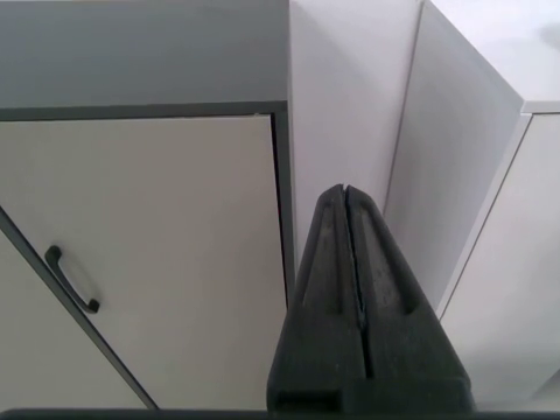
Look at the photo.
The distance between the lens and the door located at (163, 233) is 33.0 cm.
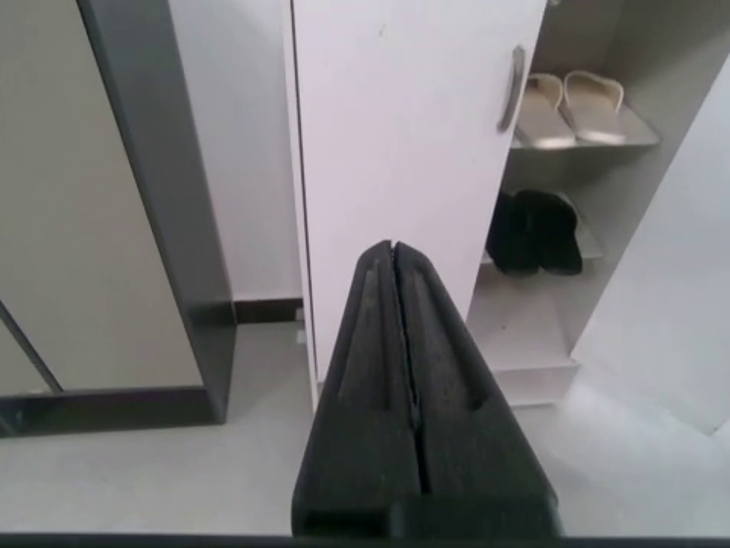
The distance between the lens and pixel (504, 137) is 53.5 cm.
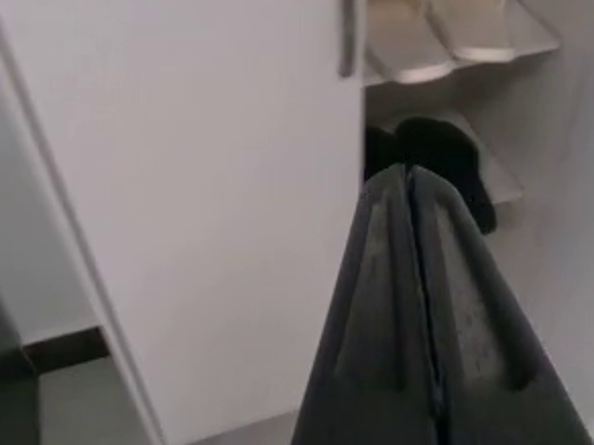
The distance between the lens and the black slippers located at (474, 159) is 69.8 cm.
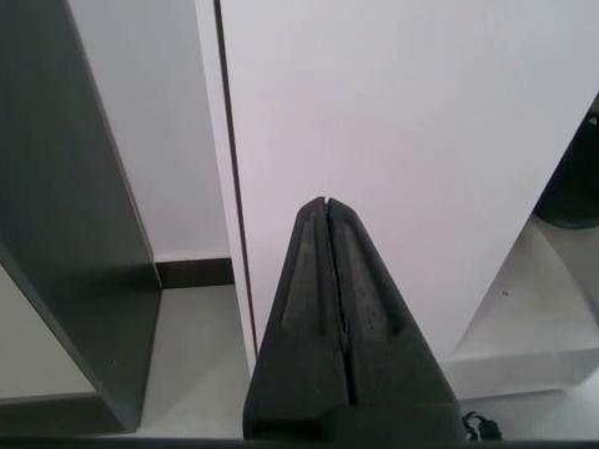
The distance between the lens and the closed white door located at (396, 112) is 24.3 cm.
